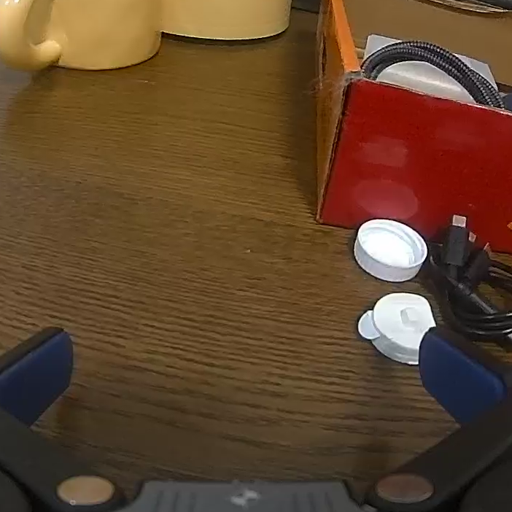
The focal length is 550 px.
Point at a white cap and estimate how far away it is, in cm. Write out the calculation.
Position in the image: (389, 249)
Opposite edges: (356, 235), (422, 265)
Span in the image = sqrt((422 - 356)^2 + (265 - 235)^2) = 72 px
True span ≈ 2.9 cm
Depth = focal length * true span / span in the image = 550 * 2.9 / 72 = 22.2 cm
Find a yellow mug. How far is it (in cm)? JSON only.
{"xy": [86, 1], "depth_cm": 30.8}
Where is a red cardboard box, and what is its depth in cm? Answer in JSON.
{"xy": [418, 160], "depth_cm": 20.8}
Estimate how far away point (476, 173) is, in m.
0.21
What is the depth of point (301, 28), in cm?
45.5
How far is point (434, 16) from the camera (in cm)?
38.6
